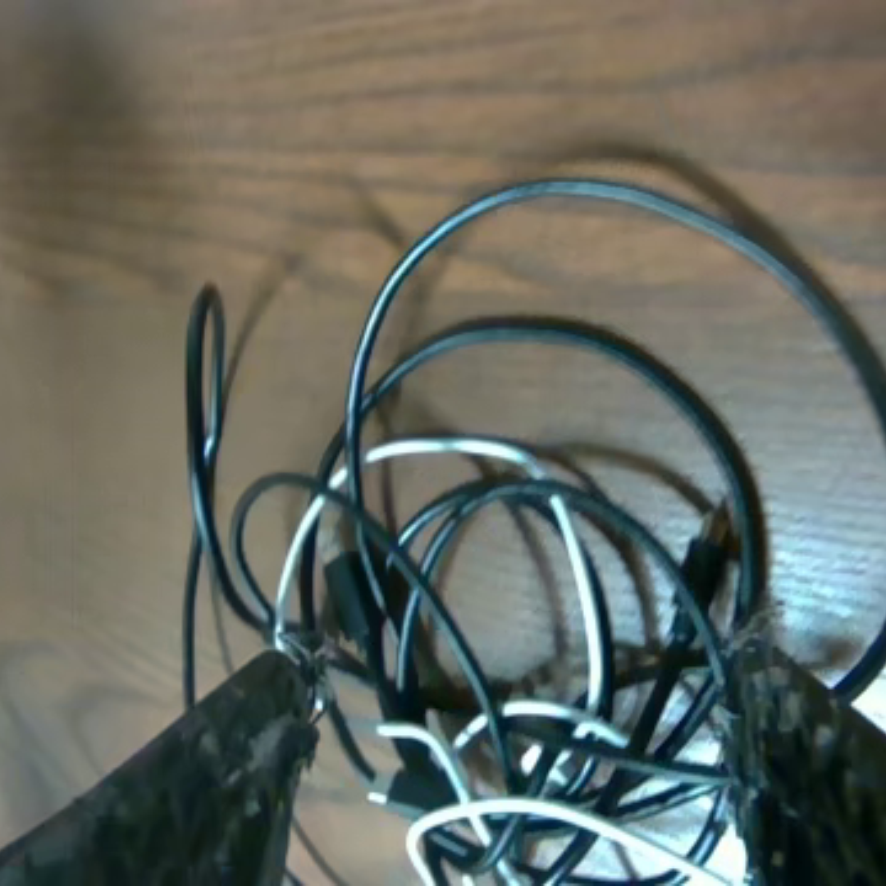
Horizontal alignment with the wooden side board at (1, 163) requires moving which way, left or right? left
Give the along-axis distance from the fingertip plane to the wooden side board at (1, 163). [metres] approximately 0.342 m
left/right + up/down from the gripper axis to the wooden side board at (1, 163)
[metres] left 0.246 m and up 0.032 m
